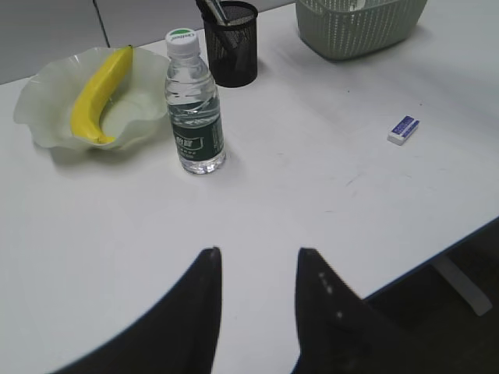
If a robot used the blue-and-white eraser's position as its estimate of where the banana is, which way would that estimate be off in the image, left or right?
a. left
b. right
b
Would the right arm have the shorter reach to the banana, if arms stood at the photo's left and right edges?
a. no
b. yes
a
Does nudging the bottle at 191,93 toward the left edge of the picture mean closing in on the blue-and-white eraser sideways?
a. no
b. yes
a
